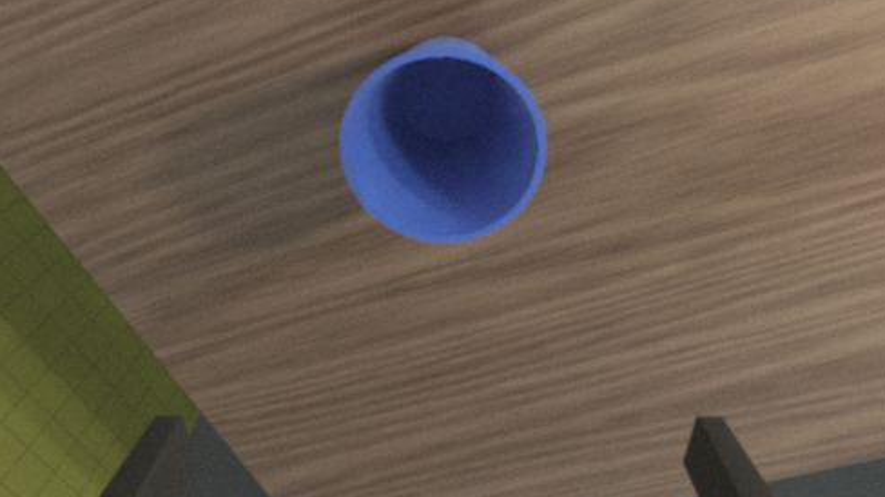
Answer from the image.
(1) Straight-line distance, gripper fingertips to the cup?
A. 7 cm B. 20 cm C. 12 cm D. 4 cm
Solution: B. 20 cm
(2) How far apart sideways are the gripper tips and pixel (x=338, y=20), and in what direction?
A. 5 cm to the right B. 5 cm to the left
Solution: B. 5 cm to the left
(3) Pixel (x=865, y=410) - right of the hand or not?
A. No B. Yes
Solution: B. Yes
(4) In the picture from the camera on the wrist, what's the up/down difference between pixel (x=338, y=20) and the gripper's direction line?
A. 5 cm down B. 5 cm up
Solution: B. 5 cm up
